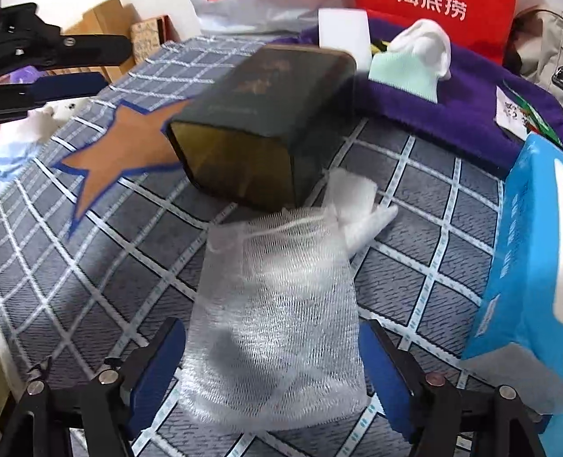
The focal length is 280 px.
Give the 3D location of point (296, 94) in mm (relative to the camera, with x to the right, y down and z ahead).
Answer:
(8, -71, 133)

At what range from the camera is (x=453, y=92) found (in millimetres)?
235

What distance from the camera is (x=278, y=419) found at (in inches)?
4.15

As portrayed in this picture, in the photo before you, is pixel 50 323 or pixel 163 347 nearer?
pixel 163 347

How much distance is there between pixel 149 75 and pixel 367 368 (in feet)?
1.381

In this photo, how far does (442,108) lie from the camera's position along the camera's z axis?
0.166 m

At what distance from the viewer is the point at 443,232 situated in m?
0.151

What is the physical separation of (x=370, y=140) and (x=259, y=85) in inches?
3.91

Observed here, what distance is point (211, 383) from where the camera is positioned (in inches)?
4.58

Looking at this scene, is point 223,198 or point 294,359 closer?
point 294,359

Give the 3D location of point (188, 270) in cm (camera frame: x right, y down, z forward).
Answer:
(-5.3, 2.3, 15.1)

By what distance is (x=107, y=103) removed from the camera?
285 millimetres

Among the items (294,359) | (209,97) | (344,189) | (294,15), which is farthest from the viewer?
(294,15)

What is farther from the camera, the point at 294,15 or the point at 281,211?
the point at 294,15

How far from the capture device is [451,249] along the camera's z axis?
0.473 feet

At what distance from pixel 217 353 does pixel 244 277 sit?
43 millimetres

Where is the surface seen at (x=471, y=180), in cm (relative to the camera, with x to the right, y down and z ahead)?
(14.4, -3.9, 17.1)

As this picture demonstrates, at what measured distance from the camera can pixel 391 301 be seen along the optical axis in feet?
0.437

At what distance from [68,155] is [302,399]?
32.5 centimetres

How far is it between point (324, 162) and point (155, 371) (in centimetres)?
15.2

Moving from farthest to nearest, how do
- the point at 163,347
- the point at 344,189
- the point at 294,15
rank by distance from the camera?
1. the point at 294,15
2. the point at 344,189
3. the point at 163,347

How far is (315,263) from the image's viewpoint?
146 millimetres

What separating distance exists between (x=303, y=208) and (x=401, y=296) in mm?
75
